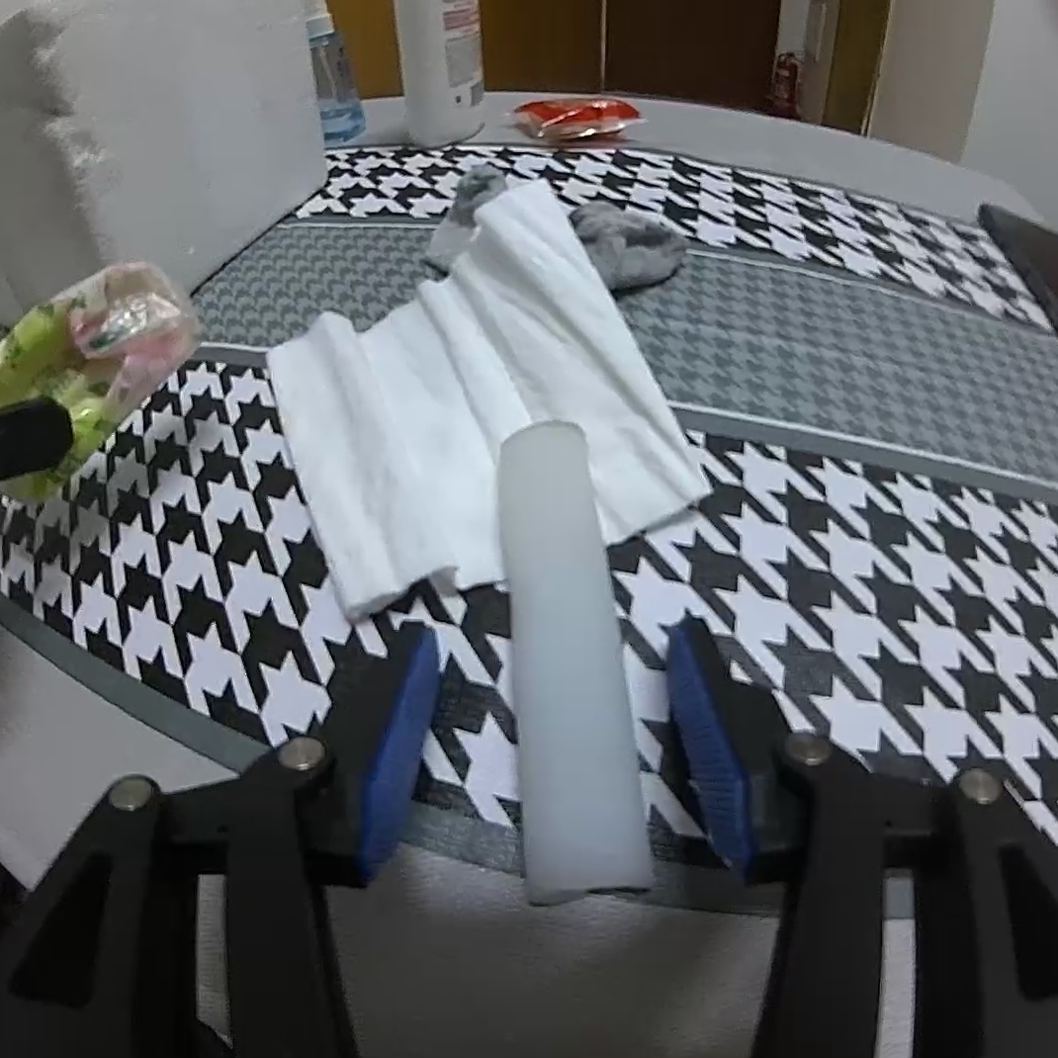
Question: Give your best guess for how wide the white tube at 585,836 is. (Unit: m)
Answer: 0.02 m

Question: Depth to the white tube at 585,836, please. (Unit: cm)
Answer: 9 cm

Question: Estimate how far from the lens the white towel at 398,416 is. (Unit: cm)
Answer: 17 cm

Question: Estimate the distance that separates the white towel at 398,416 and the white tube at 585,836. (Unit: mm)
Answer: 124 mm

